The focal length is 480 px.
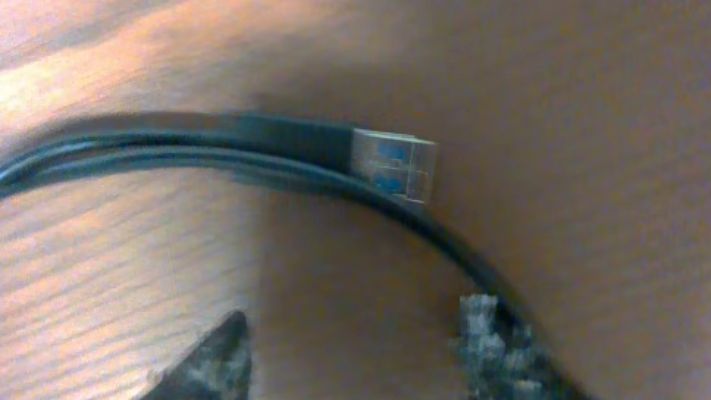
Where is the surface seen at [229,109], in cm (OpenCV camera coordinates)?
(-2.8, -2.0, 10.4)

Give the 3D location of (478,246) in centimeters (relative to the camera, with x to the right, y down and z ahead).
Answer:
(2.5, 0.9, 9.7)

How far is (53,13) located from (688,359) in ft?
0.511

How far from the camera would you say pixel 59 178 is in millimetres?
111

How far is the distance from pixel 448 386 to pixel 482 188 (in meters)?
0.041

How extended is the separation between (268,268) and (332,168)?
26 mm

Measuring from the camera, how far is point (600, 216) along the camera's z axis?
94 millimetres

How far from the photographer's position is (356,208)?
0.101 meters

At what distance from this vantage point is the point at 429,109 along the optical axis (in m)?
0.098

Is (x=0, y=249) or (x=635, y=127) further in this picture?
(x=0, y=249)

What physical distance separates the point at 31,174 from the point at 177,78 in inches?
1.71

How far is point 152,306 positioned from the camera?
0.109 meters

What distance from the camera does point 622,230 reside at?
0.305 ft

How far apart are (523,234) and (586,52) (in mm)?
38

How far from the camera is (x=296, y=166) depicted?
0.335 ft

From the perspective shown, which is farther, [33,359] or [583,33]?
[33,359]

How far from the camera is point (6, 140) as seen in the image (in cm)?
11.3

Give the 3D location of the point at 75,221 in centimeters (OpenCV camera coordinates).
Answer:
(-6.6, 0.5, 11.1)

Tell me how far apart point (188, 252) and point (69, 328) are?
0.036 m

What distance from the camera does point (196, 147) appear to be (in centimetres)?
10.6

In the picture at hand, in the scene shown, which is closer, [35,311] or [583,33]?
[583,33]
